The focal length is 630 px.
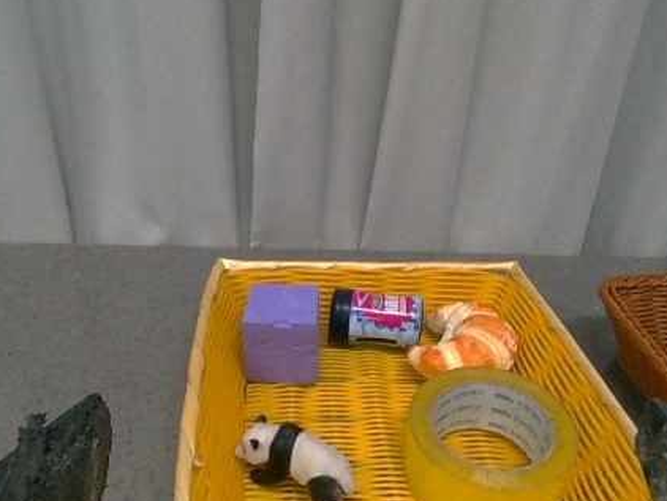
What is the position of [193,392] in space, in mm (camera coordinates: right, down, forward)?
(-88, 89, 387)

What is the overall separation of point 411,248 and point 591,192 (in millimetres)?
213

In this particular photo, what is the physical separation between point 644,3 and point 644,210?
23.3cm

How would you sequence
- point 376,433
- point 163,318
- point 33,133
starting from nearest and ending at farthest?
point 376,433 → point 163,318 → point 33,133

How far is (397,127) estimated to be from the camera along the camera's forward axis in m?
0.655

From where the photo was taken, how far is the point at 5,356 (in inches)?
20.54

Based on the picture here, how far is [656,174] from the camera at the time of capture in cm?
73.2

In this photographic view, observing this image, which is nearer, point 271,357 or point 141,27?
point 271,357

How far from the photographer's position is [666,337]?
1.942 feet

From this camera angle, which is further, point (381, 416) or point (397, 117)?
point (397, 117)

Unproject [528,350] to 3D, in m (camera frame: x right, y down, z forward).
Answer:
(0.162, 0.083, 0.526)

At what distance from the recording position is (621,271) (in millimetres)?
741

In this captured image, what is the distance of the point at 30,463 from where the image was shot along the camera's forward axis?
75 mm

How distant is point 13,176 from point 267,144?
27.1 centimetres

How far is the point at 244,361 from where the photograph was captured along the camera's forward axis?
0.519 m

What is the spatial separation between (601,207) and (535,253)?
0.306 ft

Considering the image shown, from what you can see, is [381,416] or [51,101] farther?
[51,101]

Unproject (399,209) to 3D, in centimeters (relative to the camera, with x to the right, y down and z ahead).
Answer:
(7.2, -4.4, 71.2)

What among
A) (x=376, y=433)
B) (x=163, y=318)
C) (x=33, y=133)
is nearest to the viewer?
(x=376, y=433)

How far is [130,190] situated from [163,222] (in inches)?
1.92

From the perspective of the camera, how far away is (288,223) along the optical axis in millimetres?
708

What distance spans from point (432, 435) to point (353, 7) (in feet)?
1.338

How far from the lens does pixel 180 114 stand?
2.089 feet
